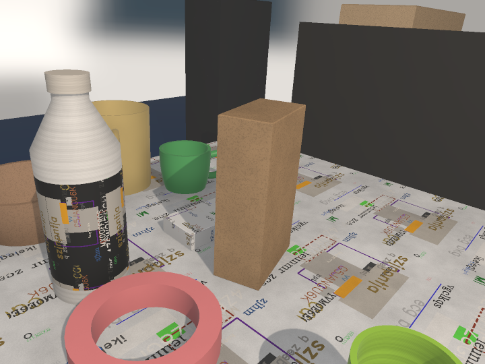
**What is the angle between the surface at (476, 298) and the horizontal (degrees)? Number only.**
0

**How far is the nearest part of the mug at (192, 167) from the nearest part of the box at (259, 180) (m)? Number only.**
0.123

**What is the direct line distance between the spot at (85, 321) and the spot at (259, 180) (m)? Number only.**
0.164

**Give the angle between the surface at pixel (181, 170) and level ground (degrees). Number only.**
87

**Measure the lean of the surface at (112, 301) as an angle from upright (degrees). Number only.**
1

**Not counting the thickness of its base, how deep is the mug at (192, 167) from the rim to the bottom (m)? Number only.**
0.054

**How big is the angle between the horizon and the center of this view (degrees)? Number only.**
23

